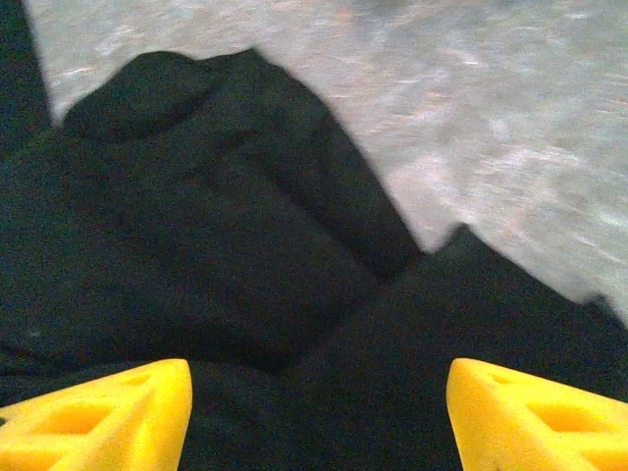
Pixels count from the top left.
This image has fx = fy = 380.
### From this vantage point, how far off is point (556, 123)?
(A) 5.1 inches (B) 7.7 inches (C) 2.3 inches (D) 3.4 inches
(B)

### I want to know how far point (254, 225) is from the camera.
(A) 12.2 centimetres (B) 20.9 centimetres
(B)

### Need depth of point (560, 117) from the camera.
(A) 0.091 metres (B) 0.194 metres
(B)

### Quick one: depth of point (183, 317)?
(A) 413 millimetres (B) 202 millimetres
(B)

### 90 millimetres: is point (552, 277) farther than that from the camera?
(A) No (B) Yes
(B)

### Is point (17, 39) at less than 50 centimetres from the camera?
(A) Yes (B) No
(A)

